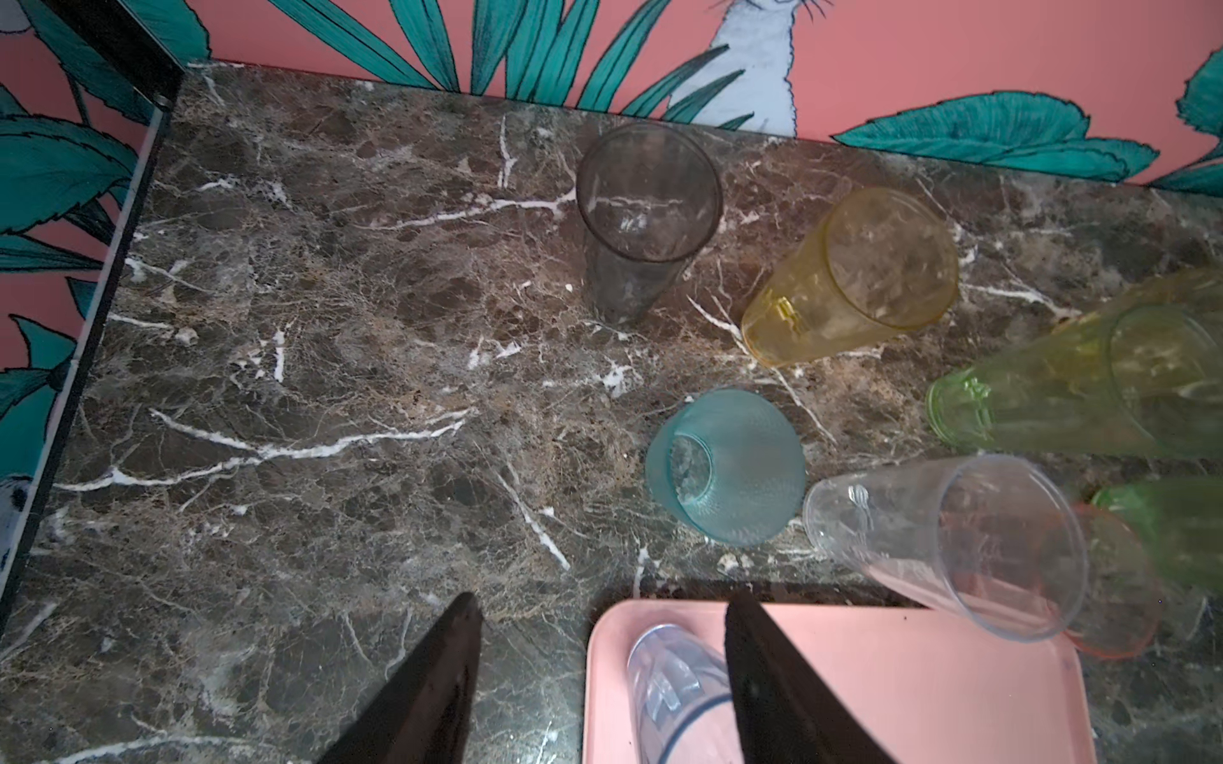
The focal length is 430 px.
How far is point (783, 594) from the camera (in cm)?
33.5
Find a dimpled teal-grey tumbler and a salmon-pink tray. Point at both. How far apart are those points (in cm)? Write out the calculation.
Dimpled teal-grey tumbler: at (723, 457), depth ≈ 23.9 cm
Salmon-pink tray: at (957, 696), depth ≈ 32.7 cm
Offset in the image plane ≈ 27.6 cm
Depth offset = 32.7 - 23.9 = 8.8 cm
Straight-line distance = √(offset in the image plane² + depth offset²) = √(27.6² + 8.8²) = 29.0 cm
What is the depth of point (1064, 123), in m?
0.412
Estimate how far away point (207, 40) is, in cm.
38.1
